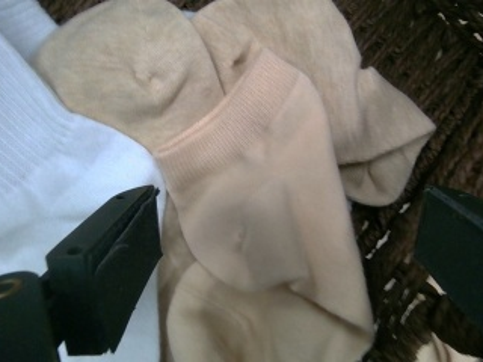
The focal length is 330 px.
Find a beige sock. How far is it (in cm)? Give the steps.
Position in the image: (123, 64)
Endpoints: (75, 111), (194, 28)
Apparent size = sqrt((194 - 75)^2 + (111 - 28)^2) = 145 px
Actual size ≈ 5.6 cm
Distance = focal length * actual size / apparent size = 330 * 5.6 / 145 = 12.7 cm
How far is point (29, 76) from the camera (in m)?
0.117
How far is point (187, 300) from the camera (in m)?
0.139
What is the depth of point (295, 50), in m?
0.138
